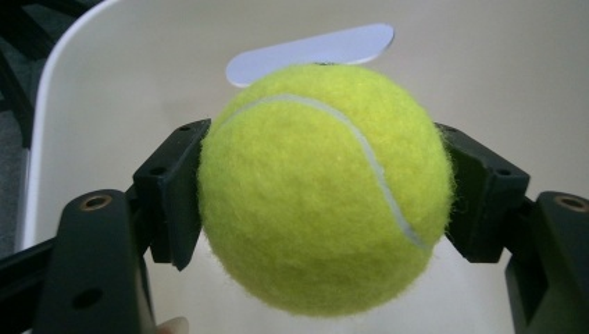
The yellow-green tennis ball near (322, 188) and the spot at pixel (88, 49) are 9 cm apart.
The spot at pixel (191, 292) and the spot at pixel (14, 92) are 112 cm apart.
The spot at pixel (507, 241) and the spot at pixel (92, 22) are 14 cm apart.
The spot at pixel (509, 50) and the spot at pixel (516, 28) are 1 cm apart.
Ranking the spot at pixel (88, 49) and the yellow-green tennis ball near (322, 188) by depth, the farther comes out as the spot at pixel (88, 49).
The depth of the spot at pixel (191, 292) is 18 cm.
